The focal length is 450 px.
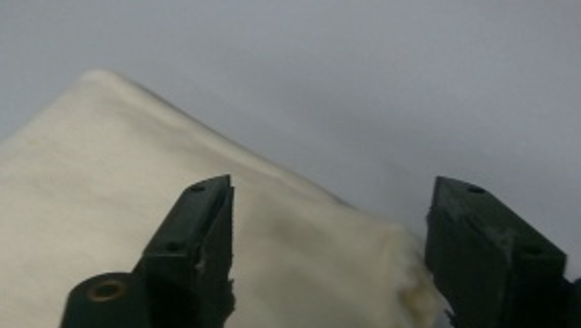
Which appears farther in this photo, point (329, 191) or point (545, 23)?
point (545, 23)

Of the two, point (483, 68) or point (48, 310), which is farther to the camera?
point (483, 68)

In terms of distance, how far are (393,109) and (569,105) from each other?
59 millimetres

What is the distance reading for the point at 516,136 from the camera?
0.147m

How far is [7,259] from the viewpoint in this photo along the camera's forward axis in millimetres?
138

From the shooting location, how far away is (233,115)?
0.158m

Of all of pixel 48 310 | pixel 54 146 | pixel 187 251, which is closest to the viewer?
pixel 187 251

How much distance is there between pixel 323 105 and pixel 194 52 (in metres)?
0.056

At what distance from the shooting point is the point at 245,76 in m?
0.167

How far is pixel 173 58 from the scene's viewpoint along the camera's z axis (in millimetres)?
174

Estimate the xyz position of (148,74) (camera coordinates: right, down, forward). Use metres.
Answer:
(-0.054, -0.034, 0.171)

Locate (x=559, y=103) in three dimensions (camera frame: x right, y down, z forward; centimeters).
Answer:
(9.1, -2.0, 15.2)

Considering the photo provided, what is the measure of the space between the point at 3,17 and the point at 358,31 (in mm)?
152

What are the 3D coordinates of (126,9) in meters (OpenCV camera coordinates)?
(-0.069, -0.065, 0.190)

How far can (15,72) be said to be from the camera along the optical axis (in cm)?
17.7

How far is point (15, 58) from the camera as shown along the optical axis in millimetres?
181

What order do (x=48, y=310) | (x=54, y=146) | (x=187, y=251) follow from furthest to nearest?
1. (x=54, y=146)
2. (x=48, y=310)
3. (x=187, y=251)

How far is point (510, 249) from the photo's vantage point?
0.229 feet

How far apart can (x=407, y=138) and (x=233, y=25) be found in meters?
0.083

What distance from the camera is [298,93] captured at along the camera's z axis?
0.530 feet

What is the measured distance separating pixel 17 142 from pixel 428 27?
158 mm

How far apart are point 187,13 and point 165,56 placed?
0.024 meters

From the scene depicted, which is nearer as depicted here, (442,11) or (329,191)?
(329,191)
